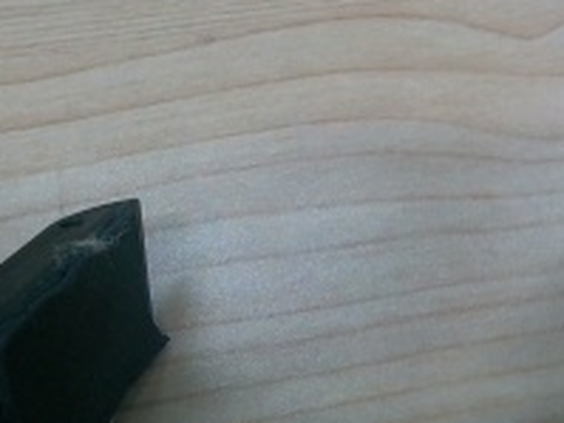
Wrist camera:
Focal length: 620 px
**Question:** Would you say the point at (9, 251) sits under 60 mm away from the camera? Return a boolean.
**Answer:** False

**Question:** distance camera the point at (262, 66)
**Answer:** Along the camera's viewing axis, the point at (262, 66) is 144 mm out.

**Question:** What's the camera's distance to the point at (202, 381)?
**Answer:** The camera is separated from the point at (202, 381) by 114 mm.

